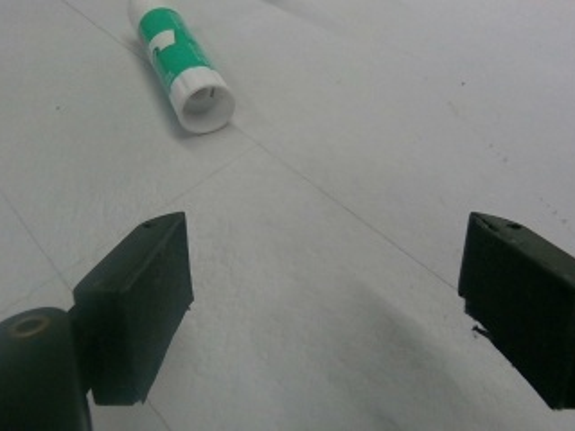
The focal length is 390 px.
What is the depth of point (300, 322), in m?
0.12
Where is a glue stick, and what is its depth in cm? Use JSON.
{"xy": [202, 101], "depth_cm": 16.3}
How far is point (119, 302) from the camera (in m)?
0.06
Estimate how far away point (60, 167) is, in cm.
16.3
